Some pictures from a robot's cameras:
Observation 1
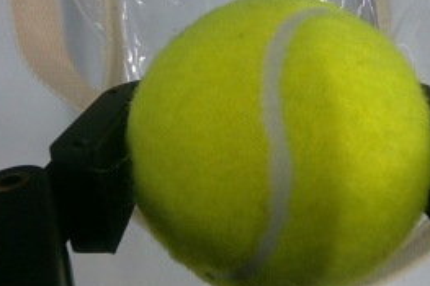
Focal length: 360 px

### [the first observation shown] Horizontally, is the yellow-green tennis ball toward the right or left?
right

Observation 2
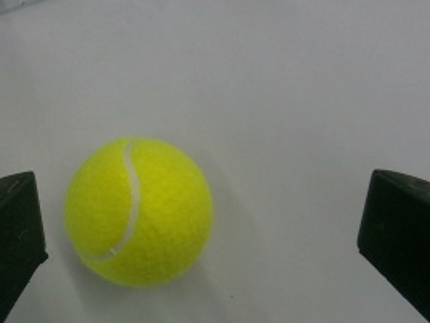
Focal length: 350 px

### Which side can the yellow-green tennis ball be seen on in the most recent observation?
left

